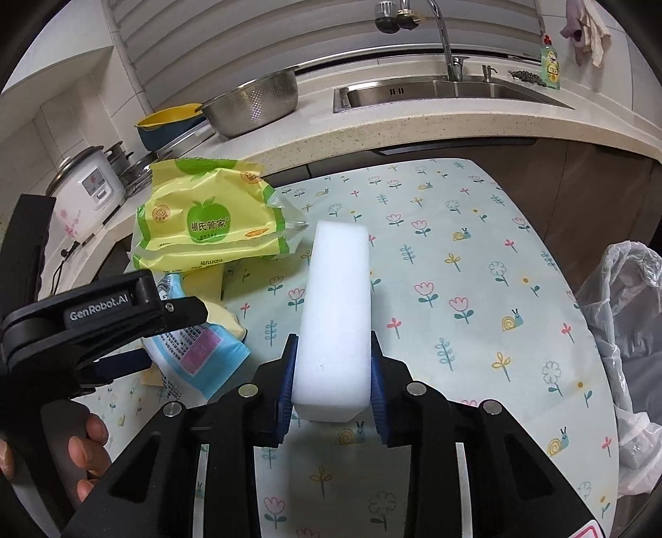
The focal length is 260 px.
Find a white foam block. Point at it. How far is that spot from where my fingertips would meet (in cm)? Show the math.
Where the fingertips would meet: at (334, 349), depth ≈ 12.9 cm
White foam block: at (336, 314), depth ≈ 11.2 cm
Ahead = object depth - fingertip depth = 11.2 - 12.9 = -1.7 cm
Right of the fingertips ≈ 0.1 cm
Down from the fingertips ≈ -2.1 cm
Straight-line distance = √(ahead² + right² + down²) = √((-1.7)² + 0.1² + (-2.1)²) = 2.7 cm
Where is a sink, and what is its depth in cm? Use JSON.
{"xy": [447, 89], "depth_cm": 58.2}
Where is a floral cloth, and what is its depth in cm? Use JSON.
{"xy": [475, 269], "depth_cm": 18.8}
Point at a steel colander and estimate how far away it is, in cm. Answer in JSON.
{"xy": [252, 103], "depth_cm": 43.1}
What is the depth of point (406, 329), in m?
0.17
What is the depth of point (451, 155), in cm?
33.2
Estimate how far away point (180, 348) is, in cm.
14.0
